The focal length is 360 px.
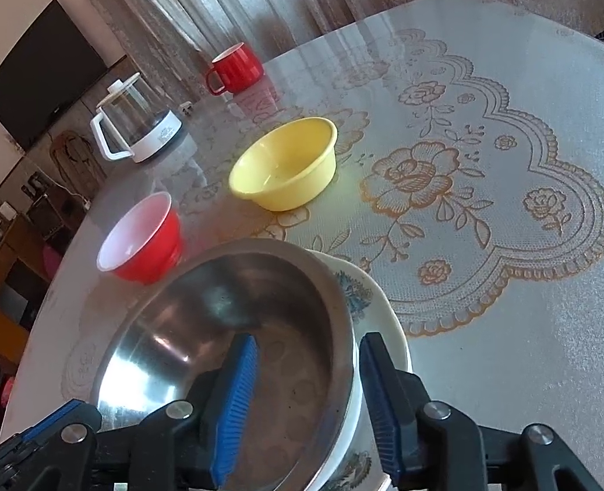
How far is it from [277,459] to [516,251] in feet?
0.613

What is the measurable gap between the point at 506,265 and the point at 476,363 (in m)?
0.066

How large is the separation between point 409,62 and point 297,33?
1.418m

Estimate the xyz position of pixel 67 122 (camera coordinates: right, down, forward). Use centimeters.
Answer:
(-153.4, -80.6, 187.8)

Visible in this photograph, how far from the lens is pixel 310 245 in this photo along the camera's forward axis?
29.1 centimetres

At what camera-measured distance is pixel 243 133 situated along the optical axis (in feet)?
1.718

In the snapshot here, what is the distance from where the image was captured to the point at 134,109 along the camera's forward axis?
0.629 m

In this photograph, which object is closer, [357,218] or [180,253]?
[357,218]

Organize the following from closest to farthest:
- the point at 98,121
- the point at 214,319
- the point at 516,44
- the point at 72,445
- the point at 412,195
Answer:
the point at 72,445 → the point at 214,319 → the point at 412,195 → the point at 516,44 → the point at 98,121

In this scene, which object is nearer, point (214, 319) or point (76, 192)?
point (214, 319)

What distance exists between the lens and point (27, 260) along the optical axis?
7.486ft

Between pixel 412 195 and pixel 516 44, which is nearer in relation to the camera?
pixel 412 195

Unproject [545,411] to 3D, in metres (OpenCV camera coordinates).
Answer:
(0.119, 0.082, 0.132)

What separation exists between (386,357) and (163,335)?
0.172m

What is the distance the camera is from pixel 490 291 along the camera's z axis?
0.190 metres

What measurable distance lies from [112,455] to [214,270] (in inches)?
6.16

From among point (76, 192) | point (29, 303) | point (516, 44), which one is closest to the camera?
point (516, 44)

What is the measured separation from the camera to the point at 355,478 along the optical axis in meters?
0.127

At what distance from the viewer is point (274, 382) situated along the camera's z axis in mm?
199

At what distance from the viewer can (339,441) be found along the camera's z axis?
11.7cm

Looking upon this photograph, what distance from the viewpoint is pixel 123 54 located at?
1632mm

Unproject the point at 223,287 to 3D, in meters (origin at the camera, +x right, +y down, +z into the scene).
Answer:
(-0.050, 0.027, 0.221)

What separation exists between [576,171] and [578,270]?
9.1 cm
